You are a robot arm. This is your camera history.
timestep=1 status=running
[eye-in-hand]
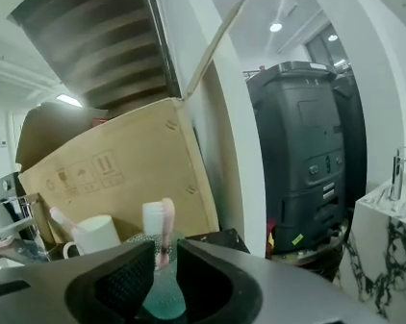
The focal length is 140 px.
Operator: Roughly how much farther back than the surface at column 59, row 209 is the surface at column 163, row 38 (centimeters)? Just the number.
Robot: 113.0
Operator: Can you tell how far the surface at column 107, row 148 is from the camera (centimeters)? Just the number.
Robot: 21.9
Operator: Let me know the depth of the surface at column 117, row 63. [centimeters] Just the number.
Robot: 130.9
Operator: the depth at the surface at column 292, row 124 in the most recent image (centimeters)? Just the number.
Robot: 62.1
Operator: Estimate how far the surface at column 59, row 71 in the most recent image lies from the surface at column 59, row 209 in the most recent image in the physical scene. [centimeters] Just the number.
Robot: 186.2
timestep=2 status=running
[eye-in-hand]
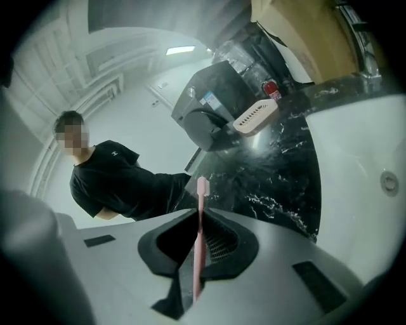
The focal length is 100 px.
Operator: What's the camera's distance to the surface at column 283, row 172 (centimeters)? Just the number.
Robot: 9.9
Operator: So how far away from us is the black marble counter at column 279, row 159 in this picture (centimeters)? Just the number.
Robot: 11.4
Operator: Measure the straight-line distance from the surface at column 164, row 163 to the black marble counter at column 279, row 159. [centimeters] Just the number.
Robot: 183.9
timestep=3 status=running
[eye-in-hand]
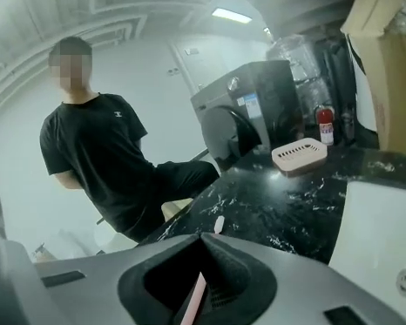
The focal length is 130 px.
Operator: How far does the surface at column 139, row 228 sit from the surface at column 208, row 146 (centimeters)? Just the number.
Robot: 74.9
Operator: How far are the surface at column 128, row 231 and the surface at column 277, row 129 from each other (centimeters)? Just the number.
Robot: 91.7
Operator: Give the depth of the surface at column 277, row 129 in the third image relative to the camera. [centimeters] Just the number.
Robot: 64.3
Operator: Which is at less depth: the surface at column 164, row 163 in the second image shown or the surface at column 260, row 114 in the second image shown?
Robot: surface at column 260, row 114 in the second image shown
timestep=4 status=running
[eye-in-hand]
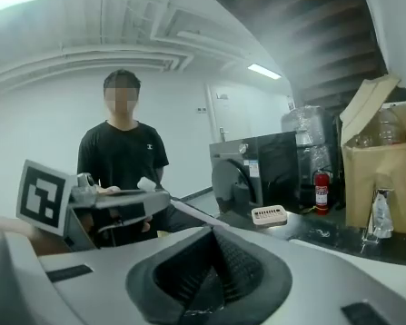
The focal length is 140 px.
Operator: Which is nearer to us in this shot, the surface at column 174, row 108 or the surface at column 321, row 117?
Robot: surface at column 321, row 117
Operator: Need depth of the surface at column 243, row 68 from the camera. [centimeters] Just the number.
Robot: 241.0
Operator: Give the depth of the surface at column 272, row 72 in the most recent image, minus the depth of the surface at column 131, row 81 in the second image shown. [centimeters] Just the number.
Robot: 93.4
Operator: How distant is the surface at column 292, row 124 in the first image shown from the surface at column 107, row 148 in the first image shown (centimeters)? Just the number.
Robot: 71.0
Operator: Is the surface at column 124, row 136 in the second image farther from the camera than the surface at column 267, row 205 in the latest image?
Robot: yep
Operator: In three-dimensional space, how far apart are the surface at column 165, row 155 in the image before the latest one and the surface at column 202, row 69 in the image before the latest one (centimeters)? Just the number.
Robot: 169.7
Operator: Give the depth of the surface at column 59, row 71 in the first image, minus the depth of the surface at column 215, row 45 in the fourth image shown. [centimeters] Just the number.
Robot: -67.2
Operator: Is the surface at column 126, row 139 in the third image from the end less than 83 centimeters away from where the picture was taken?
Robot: nope
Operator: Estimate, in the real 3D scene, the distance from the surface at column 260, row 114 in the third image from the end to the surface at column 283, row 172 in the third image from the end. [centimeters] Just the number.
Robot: 17.1
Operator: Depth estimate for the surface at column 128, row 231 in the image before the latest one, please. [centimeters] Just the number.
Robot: 53.2
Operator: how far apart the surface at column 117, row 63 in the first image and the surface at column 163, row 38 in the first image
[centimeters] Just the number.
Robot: 62.9
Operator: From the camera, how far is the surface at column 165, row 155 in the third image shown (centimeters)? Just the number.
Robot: 187.3
